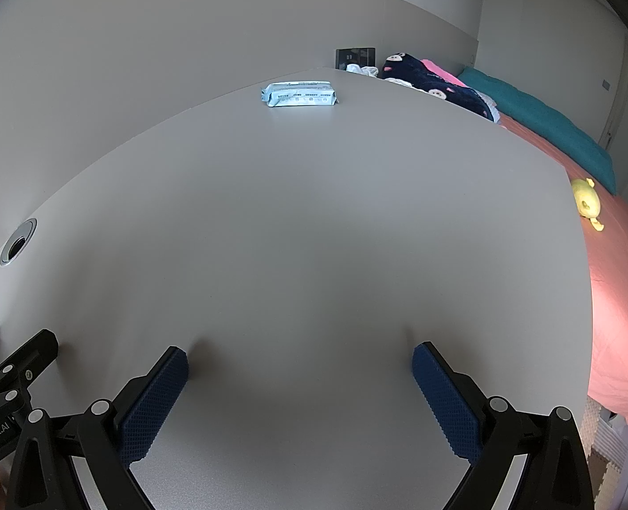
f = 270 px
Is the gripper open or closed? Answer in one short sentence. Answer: The gripper is open.
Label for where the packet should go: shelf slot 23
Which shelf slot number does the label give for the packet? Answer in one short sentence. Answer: The label says the packet should go in shelf slot 23.
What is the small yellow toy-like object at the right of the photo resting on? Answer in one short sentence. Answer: It is resting on a pink or salmon-coloured cover that looks like bedding.
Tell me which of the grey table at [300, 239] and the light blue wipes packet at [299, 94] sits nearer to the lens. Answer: grey table
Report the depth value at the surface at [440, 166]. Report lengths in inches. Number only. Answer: 8.5
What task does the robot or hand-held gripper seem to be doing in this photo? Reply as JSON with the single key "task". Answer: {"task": "possibly reaching for something on the table, though nothing is being held yet"}
